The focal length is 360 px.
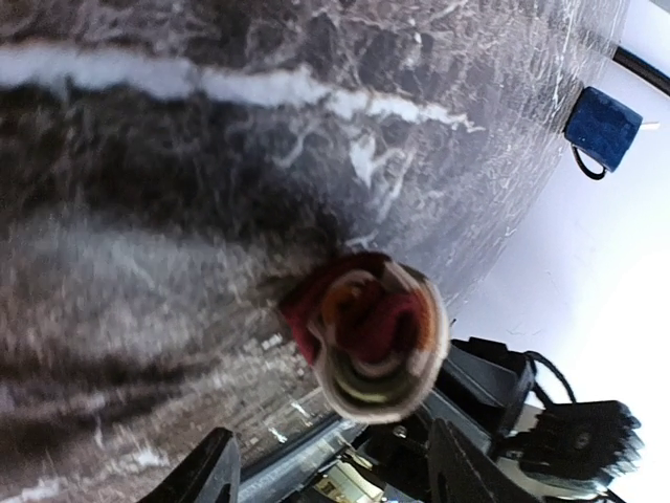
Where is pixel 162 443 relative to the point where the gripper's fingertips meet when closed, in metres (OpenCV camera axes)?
(-0.061, 0.014, 0.014)

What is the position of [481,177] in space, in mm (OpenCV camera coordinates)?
(87, -42, 186)

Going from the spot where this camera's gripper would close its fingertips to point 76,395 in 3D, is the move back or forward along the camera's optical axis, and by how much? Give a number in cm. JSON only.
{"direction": "back", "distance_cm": 3.0}

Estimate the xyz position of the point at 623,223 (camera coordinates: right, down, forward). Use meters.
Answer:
(0.614, -0.060, 0.564)

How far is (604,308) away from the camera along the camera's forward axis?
58.7cm

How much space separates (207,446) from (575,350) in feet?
2.617

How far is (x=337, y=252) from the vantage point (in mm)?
112

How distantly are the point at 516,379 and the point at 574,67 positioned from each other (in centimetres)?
25.9

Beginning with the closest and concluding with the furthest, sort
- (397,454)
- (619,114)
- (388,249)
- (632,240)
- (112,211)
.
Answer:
(112,211) → (388,249) → (397,454) → (619,114) → (632,240)

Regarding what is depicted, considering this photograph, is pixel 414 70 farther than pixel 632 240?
No

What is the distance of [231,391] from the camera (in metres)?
0.120

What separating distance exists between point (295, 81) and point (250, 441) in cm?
19.0

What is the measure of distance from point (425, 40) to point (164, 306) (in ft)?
0.283

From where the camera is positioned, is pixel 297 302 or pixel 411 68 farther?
pixel 297 302

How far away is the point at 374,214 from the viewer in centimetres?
11.5

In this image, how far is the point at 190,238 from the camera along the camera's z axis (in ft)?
0.209

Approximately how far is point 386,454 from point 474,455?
0.420 ft

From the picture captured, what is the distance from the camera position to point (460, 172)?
154 millimetres

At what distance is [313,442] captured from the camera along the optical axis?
1.102ft

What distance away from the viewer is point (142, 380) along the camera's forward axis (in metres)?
0.078

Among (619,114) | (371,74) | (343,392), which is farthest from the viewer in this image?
(619,114)

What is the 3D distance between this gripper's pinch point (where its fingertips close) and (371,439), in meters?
0.117

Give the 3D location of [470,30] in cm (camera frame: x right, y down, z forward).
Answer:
(4.3, -6.6, 8.7)

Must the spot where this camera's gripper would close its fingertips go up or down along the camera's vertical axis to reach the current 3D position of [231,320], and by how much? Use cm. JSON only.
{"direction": "up", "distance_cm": 3.6}

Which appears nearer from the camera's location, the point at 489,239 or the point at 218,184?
the point at 218,184

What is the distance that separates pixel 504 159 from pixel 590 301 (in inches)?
24.14

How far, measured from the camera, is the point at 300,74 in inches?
2.30
